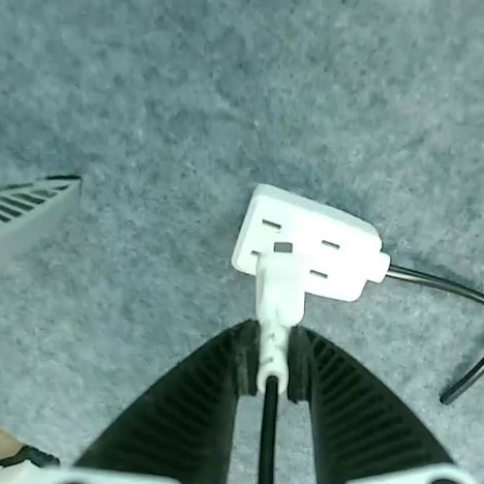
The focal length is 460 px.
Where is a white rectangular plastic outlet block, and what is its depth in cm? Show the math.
Location: (338, 245)
Edges: (243, 224), (385, 272)
Size in the image = √((385 - 243)² + (272 - 224)²) = 150 px
Actual size ≈ 5.5 cm
Depth = focal length · actual size / size in the image = 460 · 5.5 / 150 = 16.9 cm
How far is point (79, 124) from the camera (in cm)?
16.9
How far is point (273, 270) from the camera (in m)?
0.139
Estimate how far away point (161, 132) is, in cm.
17.0
